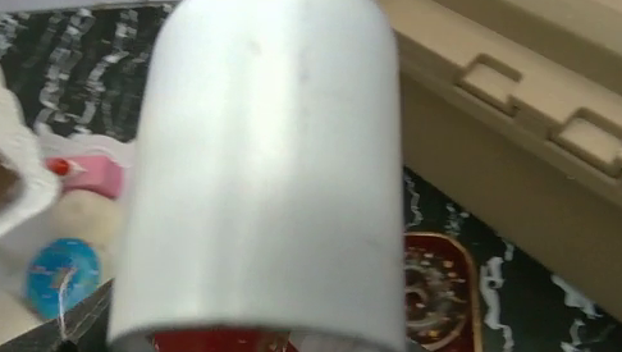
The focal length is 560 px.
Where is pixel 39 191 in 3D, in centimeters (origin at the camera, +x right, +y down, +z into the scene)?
(-16.2, 0.9, 31.3)

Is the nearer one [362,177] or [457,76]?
[362,177]

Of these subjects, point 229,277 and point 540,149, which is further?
point 540,149

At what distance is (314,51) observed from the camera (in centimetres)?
9.6

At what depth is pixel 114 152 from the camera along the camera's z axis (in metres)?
0.483

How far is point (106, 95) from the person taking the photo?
0.550 meters

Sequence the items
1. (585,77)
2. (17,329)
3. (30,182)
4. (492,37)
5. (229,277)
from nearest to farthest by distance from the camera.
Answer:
1. (229,277)
2. (585,77)
3. (492,37)
4. (30,182)
5. (17,329)

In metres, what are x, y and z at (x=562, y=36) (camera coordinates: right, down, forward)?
(0.099, -0.055, 0.237)

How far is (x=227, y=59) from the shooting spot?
94mm

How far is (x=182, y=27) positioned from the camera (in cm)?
10.3

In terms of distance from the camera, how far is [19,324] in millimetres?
386

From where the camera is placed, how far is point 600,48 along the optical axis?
8.95 inches

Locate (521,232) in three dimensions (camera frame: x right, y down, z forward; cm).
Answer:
(13.6, 3.7, 37.7)

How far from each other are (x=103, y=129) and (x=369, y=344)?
497 mm

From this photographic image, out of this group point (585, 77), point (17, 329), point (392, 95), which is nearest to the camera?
point (392, 95)

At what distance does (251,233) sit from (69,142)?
0.488 meters

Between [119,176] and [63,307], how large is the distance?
13.1 centimetres

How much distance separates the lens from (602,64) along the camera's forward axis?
231 mm

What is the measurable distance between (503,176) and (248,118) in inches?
11.02

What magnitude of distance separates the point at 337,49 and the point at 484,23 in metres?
0.187

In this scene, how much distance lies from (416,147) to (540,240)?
4.00 inches

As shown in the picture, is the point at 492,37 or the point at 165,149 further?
the point at 492,37

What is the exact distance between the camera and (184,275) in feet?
0.257
